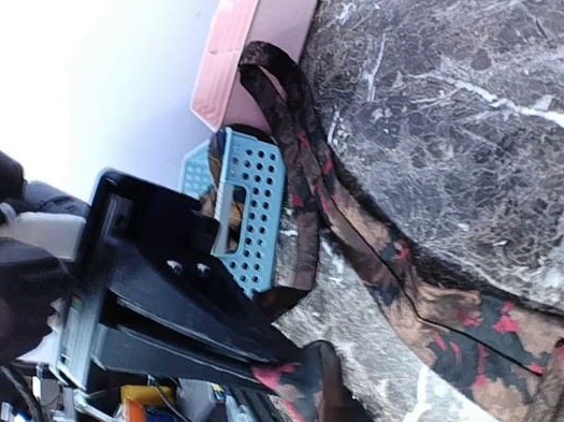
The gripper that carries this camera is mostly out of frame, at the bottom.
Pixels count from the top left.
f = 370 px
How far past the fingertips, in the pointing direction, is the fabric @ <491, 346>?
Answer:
Along the tool axis, the fabric @ <491, 346> sits beyond the tool tip by 7.0 cm.
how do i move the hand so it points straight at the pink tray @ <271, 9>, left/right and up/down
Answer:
For a straight-on approach to the pink tray, shift the end effector 2.1 cm to the left and 16.1 cm up.
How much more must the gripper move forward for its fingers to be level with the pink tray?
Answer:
To be level with the pink tray, the gripper must still advance 41.9 cm.
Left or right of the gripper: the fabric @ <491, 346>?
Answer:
Horizontally, the fabric @ <491, 346> is offset from the gripper to the right.
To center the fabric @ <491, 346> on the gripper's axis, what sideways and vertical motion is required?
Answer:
The sideways and vertical offset from the gripper's axis to the fabric @ <491, 346> is 11.4 cm to the right and 4.8 cm down.
